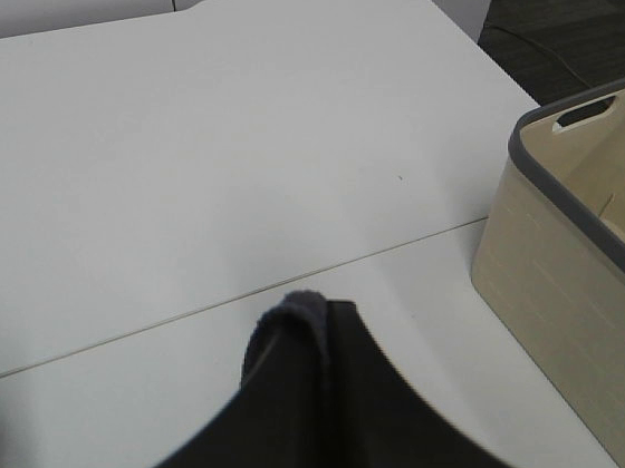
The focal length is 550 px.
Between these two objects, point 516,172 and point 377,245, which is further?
point 377,245

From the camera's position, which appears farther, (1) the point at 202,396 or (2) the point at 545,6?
(2) the point at 545,6

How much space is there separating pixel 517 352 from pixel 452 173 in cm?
25.6

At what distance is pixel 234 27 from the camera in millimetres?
919

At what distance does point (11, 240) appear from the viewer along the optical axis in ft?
2.07

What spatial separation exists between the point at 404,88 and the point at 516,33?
1.72 metres

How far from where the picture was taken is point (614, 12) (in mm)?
2411

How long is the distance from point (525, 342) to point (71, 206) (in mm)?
531

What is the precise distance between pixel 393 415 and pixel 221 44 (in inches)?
35.12

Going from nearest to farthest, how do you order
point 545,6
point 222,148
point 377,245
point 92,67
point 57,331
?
1. point 57,331
2. point 377,245
3. point 222,148
4. point 92,67
5. point 545,6

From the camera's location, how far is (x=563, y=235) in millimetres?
449

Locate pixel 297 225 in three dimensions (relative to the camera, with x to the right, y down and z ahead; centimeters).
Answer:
(-1.8, -1.0, 66.3)

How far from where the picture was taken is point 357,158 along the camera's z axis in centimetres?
73.8

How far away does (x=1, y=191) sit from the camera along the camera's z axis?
0.68m

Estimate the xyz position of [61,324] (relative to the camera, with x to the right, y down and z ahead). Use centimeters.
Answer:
(-25.3, 9.1, 57.2)

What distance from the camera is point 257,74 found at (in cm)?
84.4

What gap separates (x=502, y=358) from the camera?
1.868 ft

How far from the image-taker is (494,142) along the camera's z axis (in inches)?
30.37

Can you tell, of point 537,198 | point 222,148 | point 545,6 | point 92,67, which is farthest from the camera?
point 545,6

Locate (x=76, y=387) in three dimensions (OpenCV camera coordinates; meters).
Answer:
(-0.221, 0.143, 0.534)

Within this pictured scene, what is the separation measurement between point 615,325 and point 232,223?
1.342ft

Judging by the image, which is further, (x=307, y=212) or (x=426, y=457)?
(x=307, y=212)

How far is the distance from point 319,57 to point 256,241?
1.260 feet
